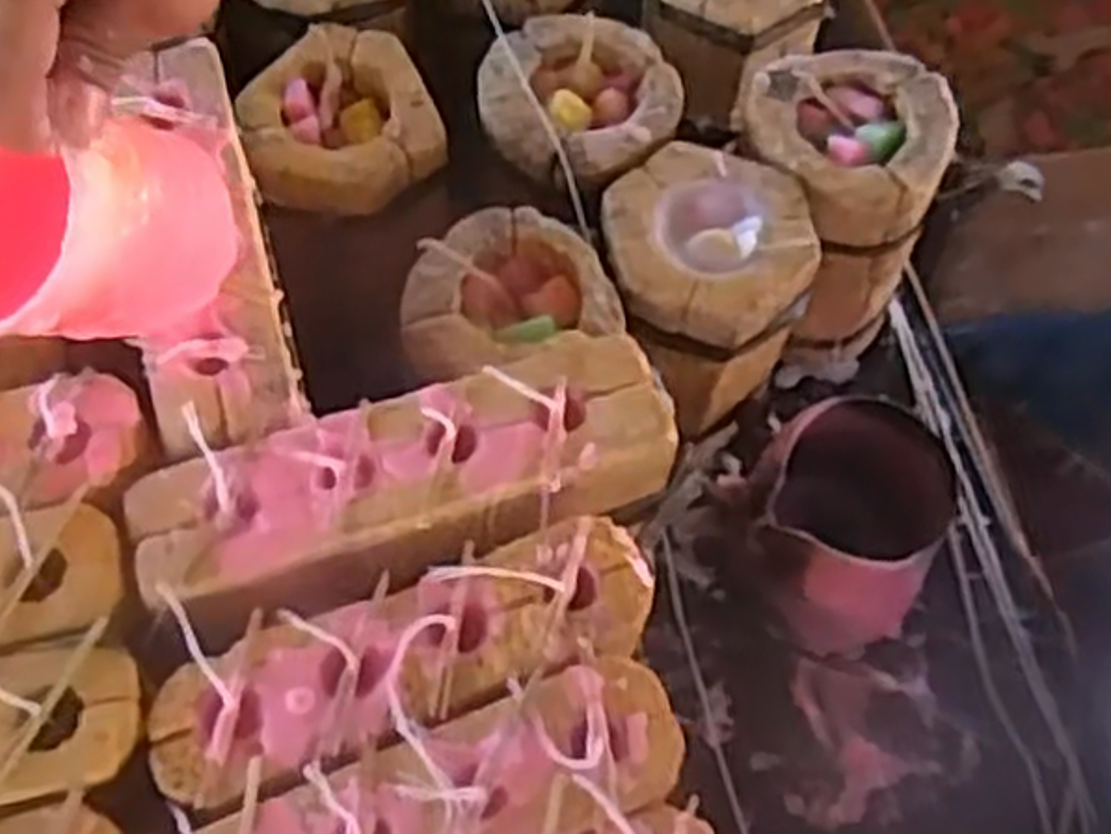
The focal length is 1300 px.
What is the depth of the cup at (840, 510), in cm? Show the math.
Edge pixels: (851, 395), (851, 653)
Physical size ≈ 12.0 cm
Apparent size = 653 − 395 = 258 px
Distance = focal length × physical size ÷ apparent size = 1300 × 12.0 ÷ 258 = 60.5 cm
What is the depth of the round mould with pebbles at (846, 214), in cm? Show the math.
Edge pixels: (851, 48), (851, 343)
Physical size ≈ 15.0 cm
Apparent size = 343 − 48 = 295 px
Distance = focal length × physical size ÷ apparent size = 1300 × 15.0 ÷ 295 = 66.1 cm
